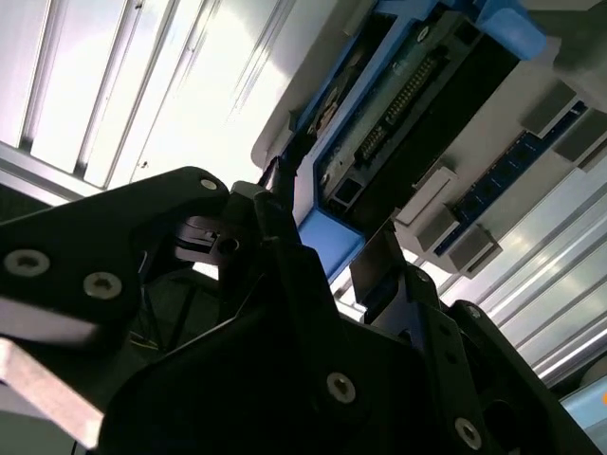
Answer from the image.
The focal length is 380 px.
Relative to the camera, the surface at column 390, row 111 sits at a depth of 4.5 in.
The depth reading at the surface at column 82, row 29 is 9.3 in.
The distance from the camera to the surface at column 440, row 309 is 4.4 in.
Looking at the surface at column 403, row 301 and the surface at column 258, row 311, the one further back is the surface at column 403, row 301.
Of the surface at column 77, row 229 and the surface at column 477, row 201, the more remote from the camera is the surface at column 477, row 201.
